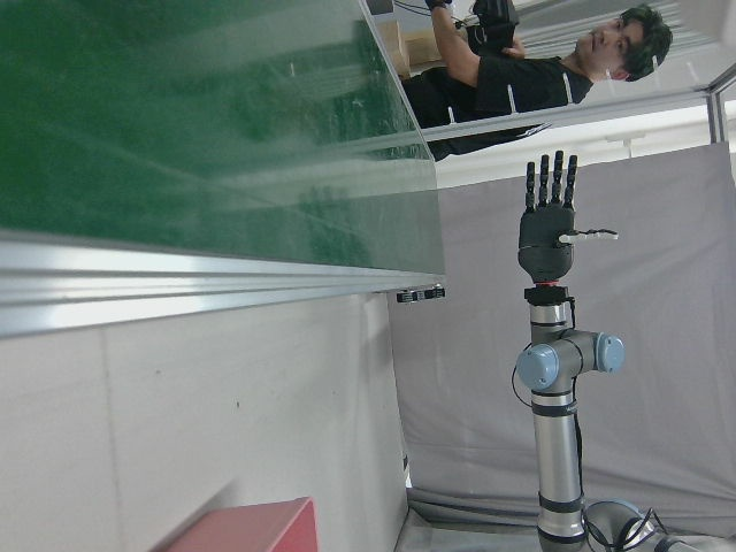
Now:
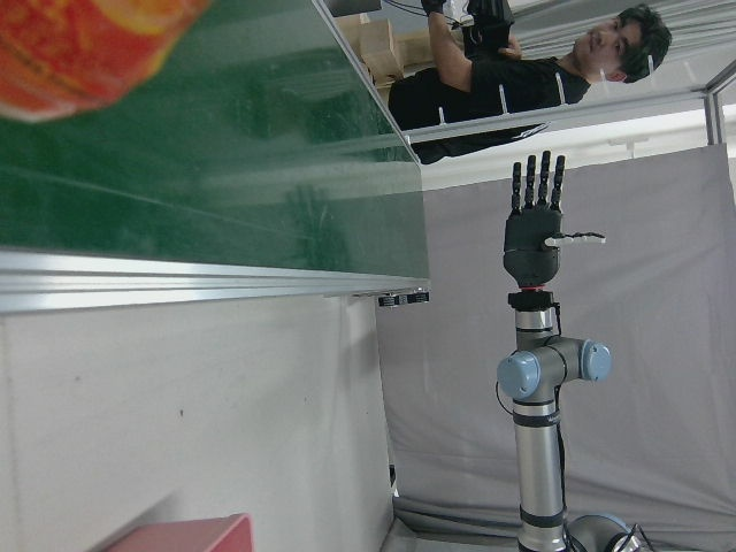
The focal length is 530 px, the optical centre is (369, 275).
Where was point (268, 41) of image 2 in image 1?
[346, 58]
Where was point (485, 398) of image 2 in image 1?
[497, 391]
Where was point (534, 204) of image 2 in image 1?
[547, 202]
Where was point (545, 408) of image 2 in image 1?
[563, 399]
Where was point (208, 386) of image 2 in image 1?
[257, 380]
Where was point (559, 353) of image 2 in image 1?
[575, 345]
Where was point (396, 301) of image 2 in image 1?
[414, 297]
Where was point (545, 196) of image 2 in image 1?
[559, 194]
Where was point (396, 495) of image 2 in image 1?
[409, 486]
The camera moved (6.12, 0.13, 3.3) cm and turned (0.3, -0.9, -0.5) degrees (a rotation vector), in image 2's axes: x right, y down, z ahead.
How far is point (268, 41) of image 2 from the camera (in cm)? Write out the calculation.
In image 1: (346, 58)
Lens distortion: small
Without the rotation = (346, 58) rotated by (-0.3, 0.9, 0.5) degrees = (356, 61)
Disparity in x = 356 - 268 = 88 px
Pixels from centre = 356 - 369 = -13 px
Depth = (focal length · move right - pixels from centre · move ahead) / disparity = (530 · 6.12 - (-13) · 3.3) / 88 = (3243.6 - (-42.9)) / 88 = 3286.5 / 88 = 37.3 cm
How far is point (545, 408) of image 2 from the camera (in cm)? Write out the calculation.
In image 1: (563, 399)
Lens distortion: small
Without the rotation = (563, 399) rotated by (-0.3, 0.9, 0.5) degrees = (572, 404)
Disparity in x = 572 - 545 = 27 px
Pixels from centre = 572 - 369 = 203 px
Depth = (focal length · move right - pixels from centre · move ahead) / disparity = (530 · 6.12 - 203 · 3.3) / 27 = (3243.6 - 669.9) / 27 = 2573.7 / 27 = 95.3 cm
